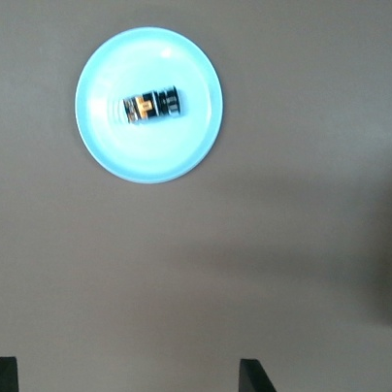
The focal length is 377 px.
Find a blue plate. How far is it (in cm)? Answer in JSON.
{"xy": [198, 145], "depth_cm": 48.8}
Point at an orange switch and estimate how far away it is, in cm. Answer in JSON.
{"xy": [151, 105], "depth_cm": 45.5}
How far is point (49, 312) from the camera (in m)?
0.573
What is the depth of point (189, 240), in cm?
53.0
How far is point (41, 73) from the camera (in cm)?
48.7
